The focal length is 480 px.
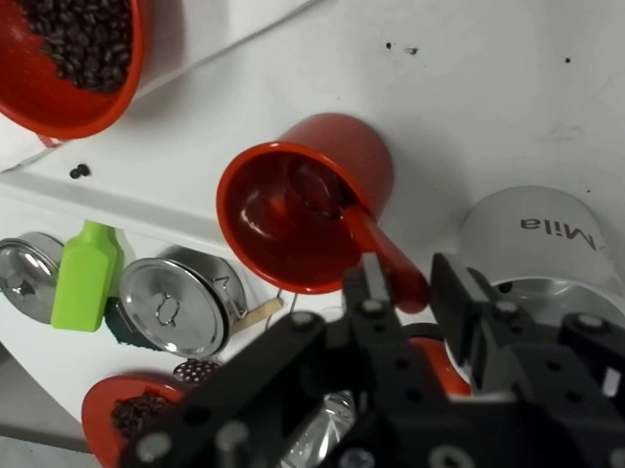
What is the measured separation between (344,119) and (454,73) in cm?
6.6

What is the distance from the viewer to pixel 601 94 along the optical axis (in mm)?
242

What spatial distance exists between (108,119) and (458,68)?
203 mm

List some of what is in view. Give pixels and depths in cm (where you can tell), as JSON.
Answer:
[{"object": "glossy red-orange mug", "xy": [355, 146], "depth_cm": 25.7}, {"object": "slim spoon", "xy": [375, 237]}]

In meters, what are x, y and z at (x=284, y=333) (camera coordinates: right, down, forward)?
(-0.007, 0.024, 0.115)

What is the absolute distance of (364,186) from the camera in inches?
9.24

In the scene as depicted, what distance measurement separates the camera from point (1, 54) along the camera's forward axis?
32.4cm

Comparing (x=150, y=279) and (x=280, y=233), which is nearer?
(x=280, y=233)

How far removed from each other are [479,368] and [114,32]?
0.29 metres

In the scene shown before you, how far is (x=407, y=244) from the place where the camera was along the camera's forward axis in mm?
322

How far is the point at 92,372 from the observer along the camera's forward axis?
53.2 centimetres

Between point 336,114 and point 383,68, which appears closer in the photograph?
point 383,68

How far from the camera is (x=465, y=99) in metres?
0.27

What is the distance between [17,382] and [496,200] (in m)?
1.38

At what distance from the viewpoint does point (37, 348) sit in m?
0.55

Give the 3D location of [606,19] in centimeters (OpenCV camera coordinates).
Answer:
(14.1, -10.3, 22.7)

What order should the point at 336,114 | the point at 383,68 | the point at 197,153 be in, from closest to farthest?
the point at 383,68 < the point at 336,114 < the point at 197,153

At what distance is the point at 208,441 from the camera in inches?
3.24
